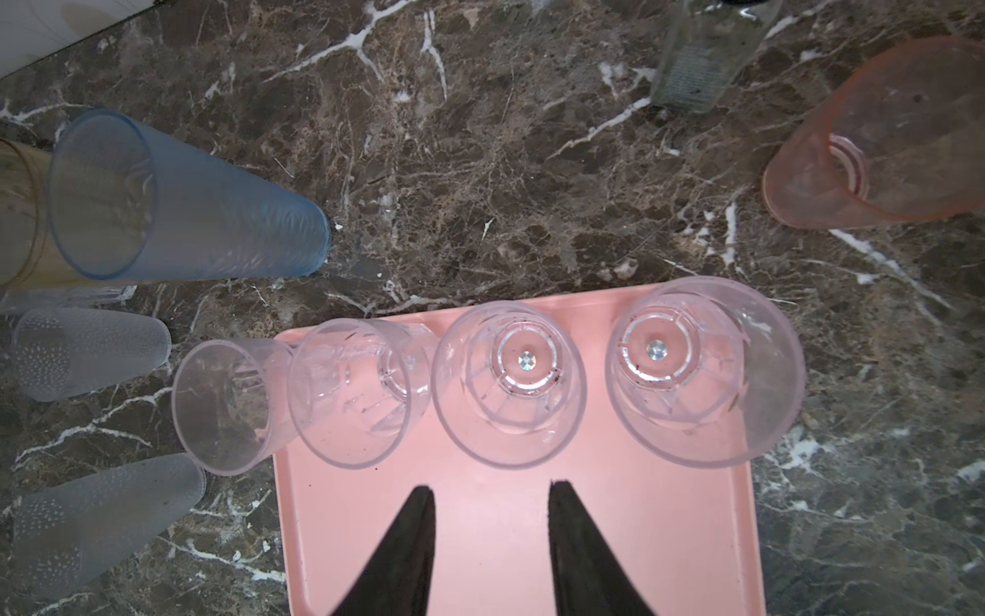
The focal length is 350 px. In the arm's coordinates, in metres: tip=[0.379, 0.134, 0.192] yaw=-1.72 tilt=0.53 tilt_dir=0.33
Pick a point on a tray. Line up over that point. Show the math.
Tray: pixel (675, 516)
Spot straight below the gripper: (548, 374)
Gap right in the image: about 0.090 m
Gap up in the image: about -0.093 m
Image right, in the arm's axes = (cos(yaw), sin(yaw)) = (cos(-1.72), sin(-1.72)) = (-0.149, -0.989)
Image up, in the arm's axes = (-sin(yaw), cos(yaw)) = (0.989, -0.149)
Move = gap right * image right + gap up * image up = 0.090 * (-0.149, -0.989) + (-0.093) * (0.989, -0.149) = (-0.105, -0.075) m
Goal = tip + move = (0.379, 0.134) + (-0.105, -0.075) = (0.274, 0.059) m
Length of the move = sqrt((-0.105)^2 + (-0.075)^2) = 0.129 m
Already lined up (within 0.02 m)? 0.129 >= 0.02, so no
